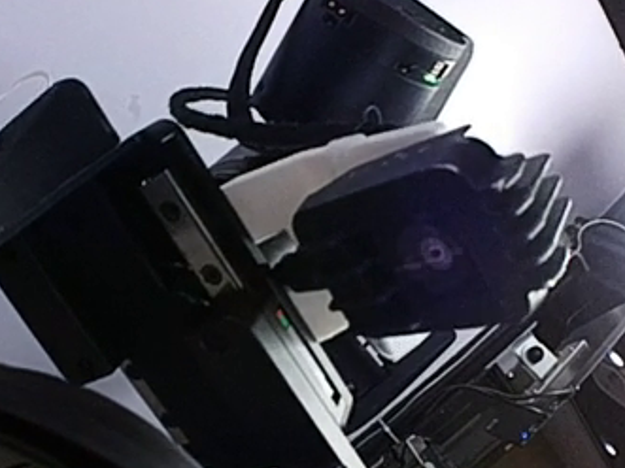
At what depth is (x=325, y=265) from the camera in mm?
140

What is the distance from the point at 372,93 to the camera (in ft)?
0.694

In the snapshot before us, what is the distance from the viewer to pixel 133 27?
63.0cm

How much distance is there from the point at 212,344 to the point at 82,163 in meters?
0.059

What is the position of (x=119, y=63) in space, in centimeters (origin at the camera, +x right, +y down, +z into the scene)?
(-19.7, -17.9, 63.6)

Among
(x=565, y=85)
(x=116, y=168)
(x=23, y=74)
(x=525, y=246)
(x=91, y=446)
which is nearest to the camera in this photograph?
(x=91, y=446)

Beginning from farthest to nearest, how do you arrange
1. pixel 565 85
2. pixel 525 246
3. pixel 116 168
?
pixel 565 85 > pixel 116 168 > pixel 525 246

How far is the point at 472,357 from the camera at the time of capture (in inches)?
32.40

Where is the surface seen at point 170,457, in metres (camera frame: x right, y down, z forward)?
(-0.017, 0.027, 0.075)

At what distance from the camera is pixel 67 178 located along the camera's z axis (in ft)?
0.423

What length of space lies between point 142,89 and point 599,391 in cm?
500.7

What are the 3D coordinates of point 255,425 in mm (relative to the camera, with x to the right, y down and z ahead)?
(-15, 52, 170)

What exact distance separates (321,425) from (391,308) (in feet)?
0.157

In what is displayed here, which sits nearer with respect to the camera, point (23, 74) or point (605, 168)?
point (23, 74)

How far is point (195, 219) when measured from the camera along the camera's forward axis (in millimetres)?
164

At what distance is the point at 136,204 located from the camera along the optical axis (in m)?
0.165

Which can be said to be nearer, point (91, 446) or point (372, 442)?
point (91, 446)

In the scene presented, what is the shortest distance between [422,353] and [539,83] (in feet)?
1.454

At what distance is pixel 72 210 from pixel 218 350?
0.176 ft

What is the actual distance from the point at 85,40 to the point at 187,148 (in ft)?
1.740

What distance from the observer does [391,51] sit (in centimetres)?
20.6

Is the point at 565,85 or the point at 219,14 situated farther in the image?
the point at 565,85

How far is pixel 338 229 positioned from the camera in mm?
134
